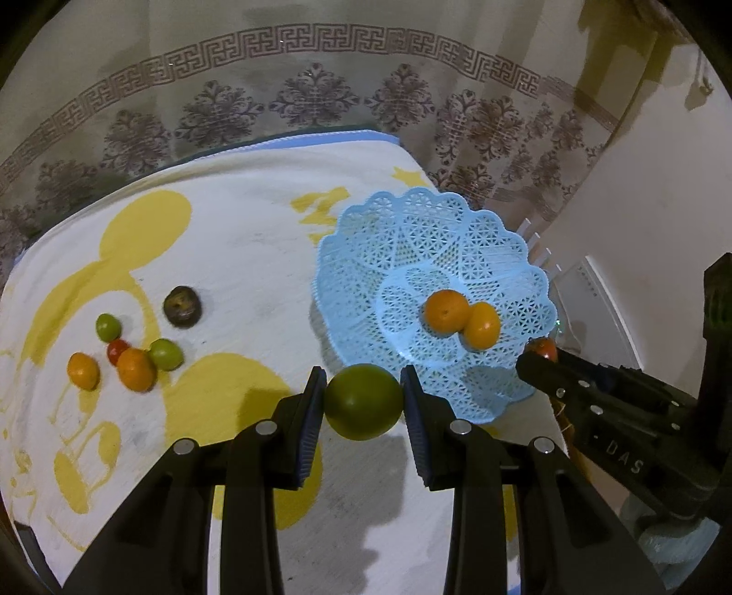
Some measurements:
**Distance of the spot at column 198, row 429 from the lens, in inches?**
7.5in

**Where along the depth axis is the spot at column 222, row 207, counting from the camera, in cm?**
29.1cm

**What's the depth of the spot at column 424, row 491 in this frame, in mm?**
184mm

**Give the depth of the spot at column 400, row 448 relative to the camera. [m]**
0.200m

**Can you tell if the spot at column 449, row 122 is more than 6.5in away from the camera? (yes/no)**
yes

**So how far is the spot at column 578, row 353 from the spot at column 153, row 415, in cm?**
109.3cm

